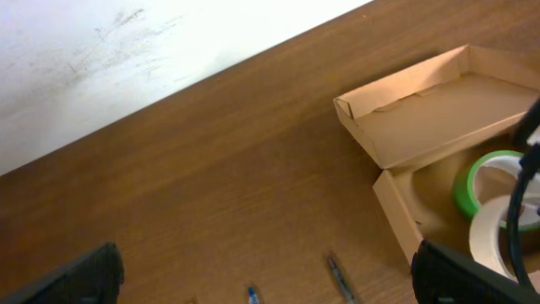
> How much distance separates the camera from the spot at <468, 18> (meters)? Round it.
approximately 0.46 m
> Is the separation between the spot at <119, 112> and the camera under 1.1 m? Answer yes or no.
yes
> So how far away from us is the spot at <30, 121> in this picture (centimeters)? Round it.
approximately 47 cm
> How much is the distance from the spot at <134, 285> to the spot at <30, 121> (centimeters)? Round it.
approximately 30 cm
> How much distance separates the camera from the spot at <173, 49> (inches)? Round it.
approximately 17 in
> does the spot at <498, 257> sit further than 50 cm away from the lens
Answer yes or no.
no
